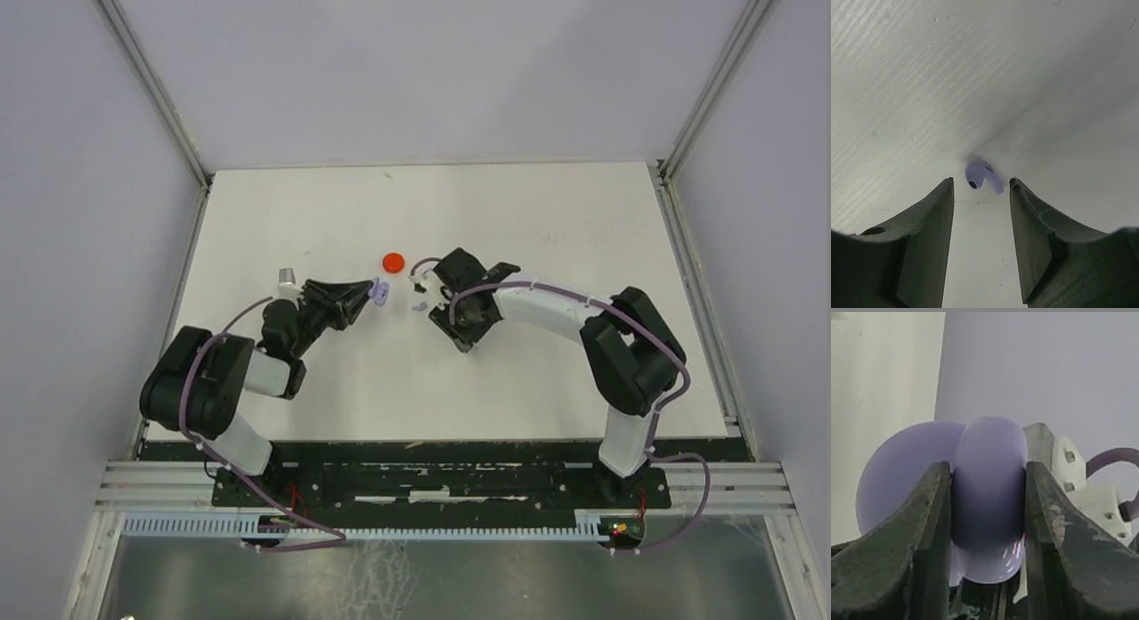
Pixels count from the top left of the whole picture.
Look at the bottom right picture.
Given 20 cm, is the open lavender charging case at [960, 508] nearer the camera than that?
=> yes
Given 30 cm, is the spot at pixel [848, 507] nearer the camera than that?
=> no
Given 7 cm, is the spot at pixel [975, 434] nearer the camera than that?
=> no
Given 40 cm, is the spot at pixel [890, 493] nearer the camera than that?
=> yes
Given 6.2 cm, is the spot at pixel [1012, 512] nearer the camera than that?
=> no
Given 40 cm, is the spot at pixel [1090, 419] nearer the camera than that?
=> no
